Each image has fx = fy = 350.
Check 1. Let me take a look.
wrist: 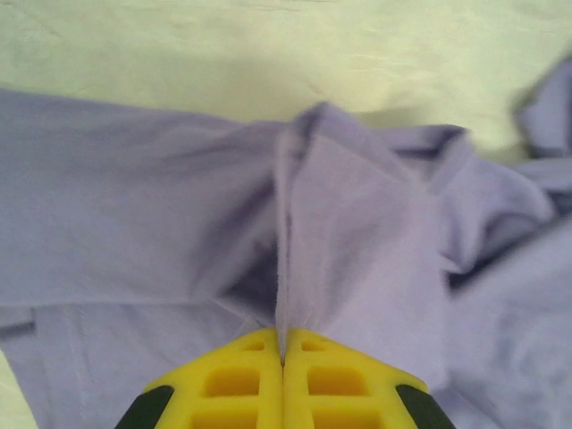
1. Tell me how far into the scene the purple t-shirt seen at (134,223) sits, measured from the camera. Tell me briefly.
I'd say 0.197 m.
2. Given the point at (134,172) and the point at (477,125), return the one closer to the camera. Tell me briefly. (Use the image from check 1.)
That would be the point at (134,172).
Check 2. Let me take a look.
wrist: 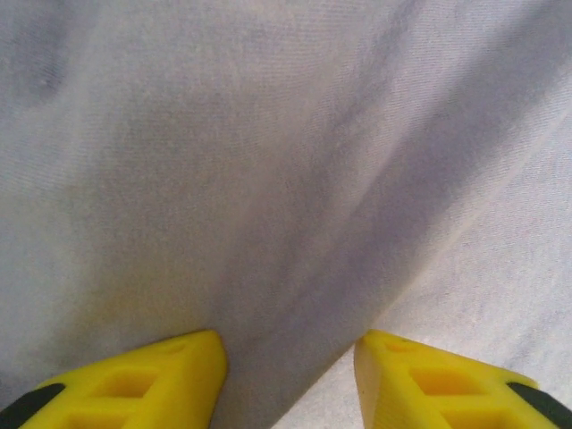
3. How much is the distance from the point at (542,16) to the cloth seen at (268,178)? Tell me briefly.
Best guess: 0.090 m.
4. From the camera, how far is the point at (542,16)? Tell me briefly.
Maybe 0.097 m.
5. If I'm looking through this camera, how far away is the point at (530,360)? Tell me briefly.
0.125 m.
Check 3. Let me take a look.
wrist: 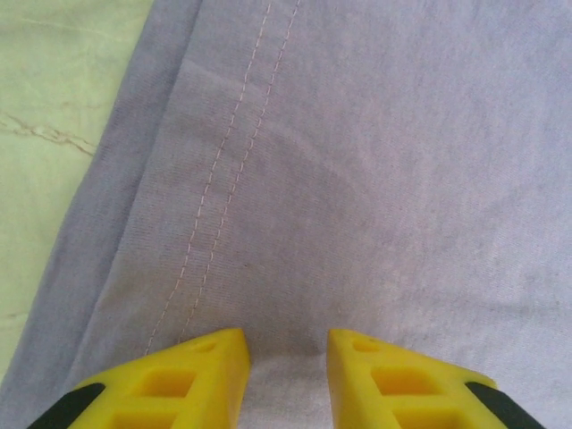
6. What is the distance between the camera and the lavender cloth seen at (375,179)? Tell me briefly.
The lavender cloth seen at (375,179) sits about 0.096 m away.
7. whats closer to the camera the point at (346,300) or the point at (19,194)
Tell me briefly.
That would be the point at (19,194).
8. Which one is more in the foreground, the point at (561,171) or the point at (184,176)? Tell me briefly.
The point at (184,176) sits closer.
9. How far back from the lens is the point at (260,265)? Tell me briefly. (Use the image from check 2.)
The point at (260,265) sits about 0.087 m away.
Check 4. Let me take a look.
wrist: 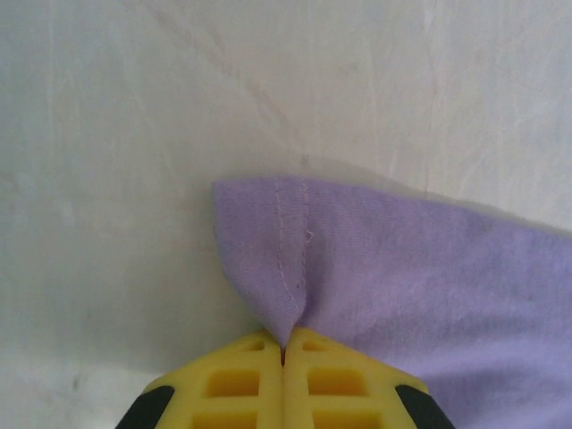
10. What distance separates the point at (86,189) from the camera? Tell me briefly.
Approximately 0.080 m.
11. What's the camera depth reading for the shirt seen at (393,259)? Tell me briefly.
It's 0.091 m away.
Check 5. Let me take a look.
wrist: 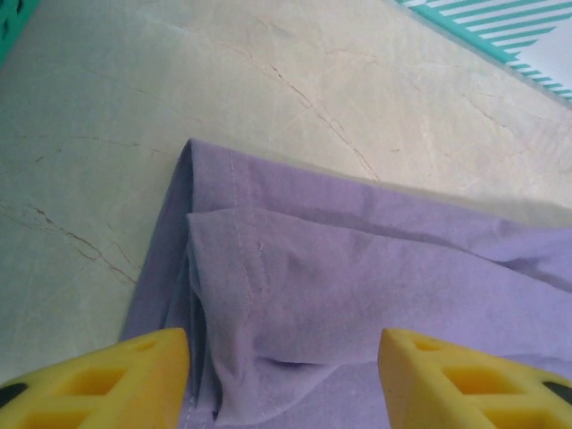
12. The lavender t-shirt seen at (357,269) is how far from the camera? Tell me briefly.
Looks like 0.135 m.
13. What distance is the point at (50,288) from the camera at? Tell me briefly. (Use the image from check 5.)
Depth: 0.113 m.
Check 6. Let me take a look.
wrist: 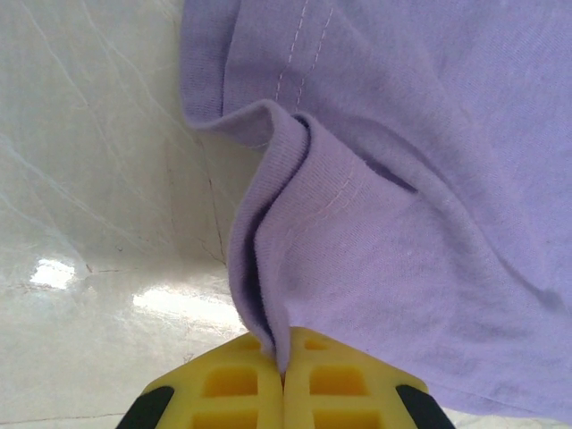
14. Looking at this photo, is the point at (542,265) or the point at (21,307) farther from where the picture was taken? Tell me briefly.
The point at (542,265), by depth.
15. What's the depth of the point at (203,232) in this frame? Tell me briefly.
Depth: 0.108 m.
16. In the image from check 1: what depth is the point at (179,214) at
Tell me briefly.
Estimated at 0.203 m.
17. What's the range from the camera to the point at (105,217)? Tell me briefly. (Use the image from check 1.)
That's 0.193 m.
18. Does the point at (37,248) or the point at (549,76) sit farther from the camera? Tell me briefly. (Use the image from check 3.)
I'd go with the point at (549,76).
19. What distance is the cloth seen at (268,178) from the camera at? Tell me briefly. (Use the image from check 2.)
Maybe 0.084 m.
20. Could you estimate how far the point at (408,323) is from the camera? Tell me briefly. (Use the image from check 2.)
The point at (408,323) sits about 0.105 m away.
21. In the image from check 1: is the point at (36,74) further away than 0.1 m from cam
Yes
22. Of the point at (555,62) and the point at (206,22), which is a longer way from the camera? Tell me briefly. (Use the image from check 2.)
The point at (555,62), by depth.
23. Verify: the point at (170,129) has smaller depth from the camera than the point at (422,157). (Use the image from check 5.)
Yes
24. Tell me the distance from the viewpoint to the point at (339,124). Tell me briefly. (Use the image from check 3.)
I'd say 0.092 m.
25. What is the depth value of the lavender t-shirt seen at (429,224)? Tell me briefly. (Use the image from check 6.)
Estimated at 0.123 m.
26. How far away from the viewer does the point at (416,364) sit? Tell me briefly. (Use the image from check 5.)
About 0.070 m.
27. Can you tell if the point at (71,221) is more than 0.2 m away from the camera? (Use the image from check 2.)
No
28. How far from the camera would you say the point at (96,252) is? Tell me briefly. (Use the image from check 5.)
The depth is 0.120 m.
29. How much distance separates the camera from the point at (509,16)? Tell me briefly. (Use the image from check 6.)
About 0.111 m.
